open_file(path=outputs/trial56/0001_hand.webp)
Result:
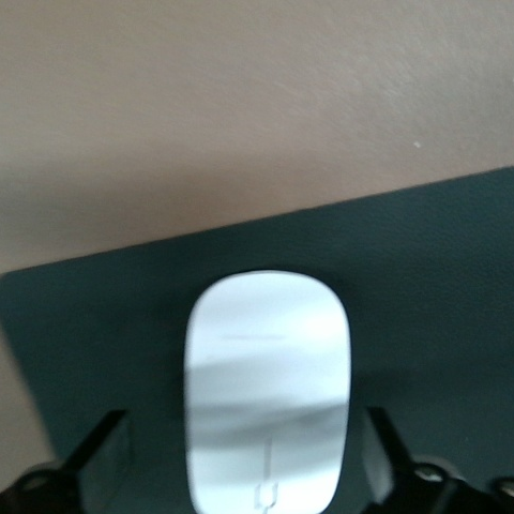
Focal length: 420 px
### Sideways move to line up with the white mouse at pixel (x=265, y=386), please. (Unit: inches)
0.3 to the right

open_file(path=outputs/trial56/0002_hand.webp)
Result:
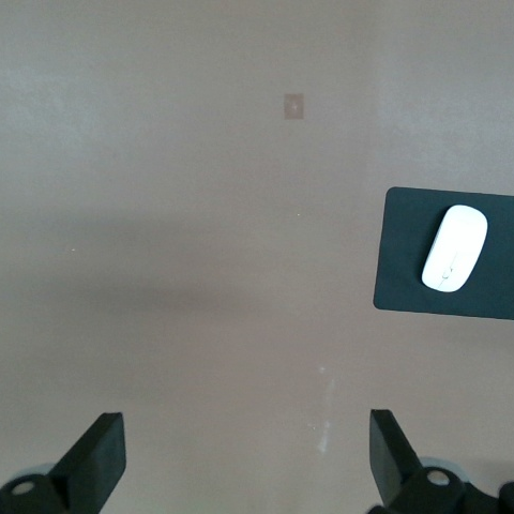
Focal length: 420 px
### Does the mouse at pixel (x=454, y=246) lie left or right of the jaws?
right

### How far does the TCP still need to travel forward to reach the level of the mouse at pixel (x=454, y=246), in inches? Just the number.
13.9

